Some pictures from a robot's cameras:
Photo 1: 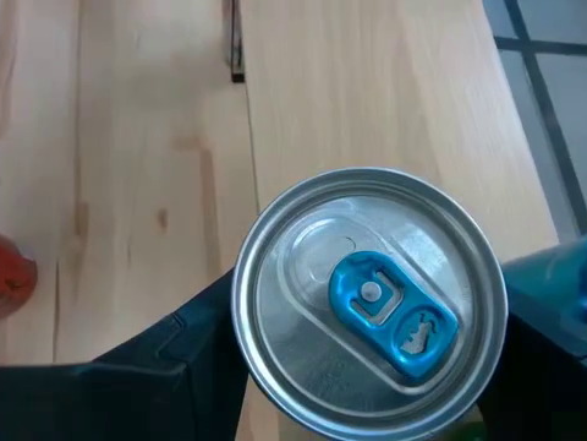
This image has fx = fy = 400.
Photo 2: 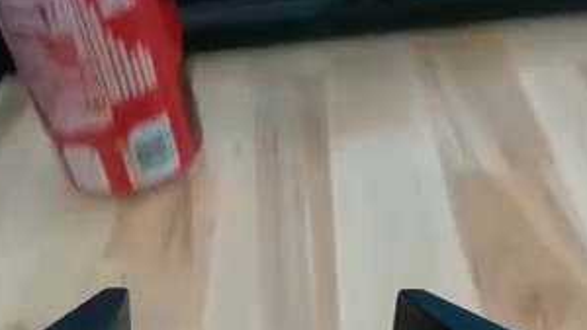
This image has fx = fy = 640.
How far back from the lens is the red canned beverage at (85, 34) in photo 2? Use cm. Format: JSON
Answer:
{"answer_cm": 21.4}
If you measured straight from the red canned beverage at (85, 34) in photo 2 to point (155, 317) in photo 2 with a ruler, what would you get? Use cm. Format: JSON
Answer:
{"answer_cm": 10.1}
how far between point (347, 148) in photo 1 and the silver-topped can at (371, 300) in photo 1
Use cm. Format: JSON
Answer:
{"answer_cm": 19.0}
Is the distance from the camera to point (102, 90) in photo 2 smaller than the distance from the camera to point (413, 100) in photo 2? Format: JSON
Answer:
{"answer": true}
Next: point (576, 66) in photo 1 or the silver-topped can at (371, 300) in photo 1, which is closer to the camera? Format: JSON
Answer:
{"answer": "silver-topped can at (371, 300) in photo 1"}
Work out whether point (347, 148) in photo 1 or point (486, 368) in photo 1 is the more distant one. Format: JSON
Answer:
{"answer": "point (347, 148) in photo 1"}
